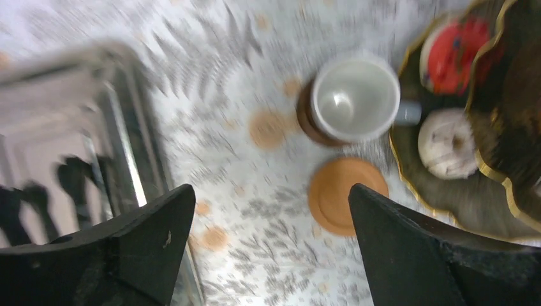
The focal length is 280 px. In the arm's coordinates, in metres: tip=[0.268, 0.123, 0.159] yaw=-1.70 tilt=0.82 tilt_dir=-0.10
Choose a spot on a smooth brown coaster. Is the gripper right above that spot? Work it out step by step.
Smooth brown coaster: pixel (346, 171)
Going straight down, the gripper lands at: (277, 164)
Error right in the picture ≈ 0.078 m
Error up in the picture ≈ -0.008 m
Picture right, in the arm's axes = (cos(yaw), sin(yaw)) = (cos(-1.70), sin(-1.70)) = (-0.129, -0.992)
Picture up, in the arm's axes = (-sin(yaw), cos(yaw)) = (0.992, -0.129)
Move = error right × picture right + error up × picture up = 0.078 × (-0.129, -0.992) + (-0.008) × (0.992, -0.129) = (-0.018, -0.076) m
Goal = tip + move = (0.268, 0.123) + (-0.018, -0.076) = (0.250, 0.047) m
Distance to move = √((-0.018)² + (-0.076)²) = 0.078 m
Lined up (within 0.02 m)? 0.078 ≥ 0.02, so no
